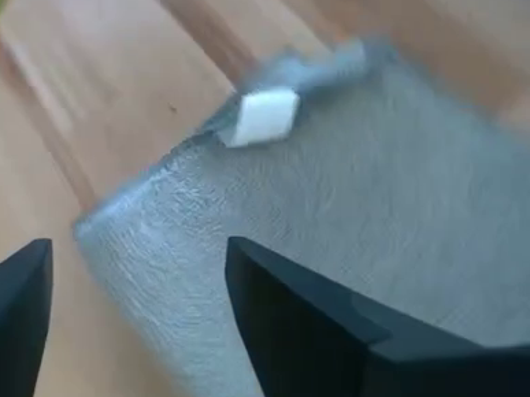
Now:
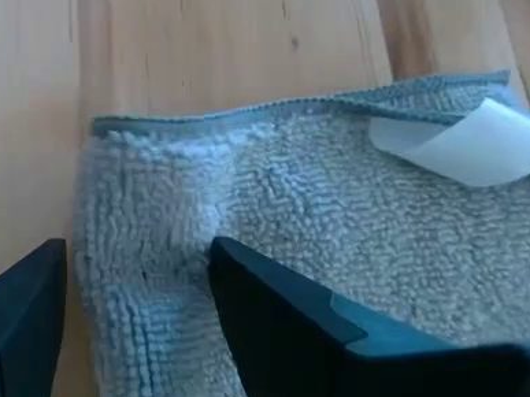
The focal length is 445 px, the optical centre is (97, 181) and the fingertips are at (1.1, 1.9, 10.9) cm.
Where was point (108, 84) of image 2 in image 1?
[90, 193]
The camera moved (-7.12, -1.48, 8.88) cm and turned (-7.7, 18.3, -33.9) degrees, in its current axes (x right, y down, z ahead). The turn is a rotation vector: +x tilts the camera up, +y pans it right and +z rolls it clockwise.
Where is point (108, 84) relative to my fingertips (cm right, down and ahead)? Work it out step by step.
In image 1: (90, 193)
Lens distortion: small
Corrected for the turn = (90, 193) rotated by (7.7, -18.3, 33.9) degrees = (-38, 86)
Shift in x = -38 - 108 = -146 px
Pixels from centre = -38 - 97 = -135 px
Depth = (focal length * move right - pixels from centre * move ahead) / shift = (445 * (-7.12) - (-135) * 8.88) / (-146) = (-3168.4 - (-1198.8)) / (-146) = -1969.6 / (-146) = 13.5 cm
Right of the camera = (x - centre x) * depth / focal length = (108 - 97) * 13.5 / 445 = 0.3 cm
Down from the camera = (y - centre y) * depth / focal length = (84 - 181) * 13.5 / 445 = -2.9 cm
From the fingertips = (right, down, depth) - fingertips = (0.3, -2.9, 13.5) - (1.1, 1.9, 10.9) = (-0.8, -4.8, 2.6) cm
Between the fingers? no
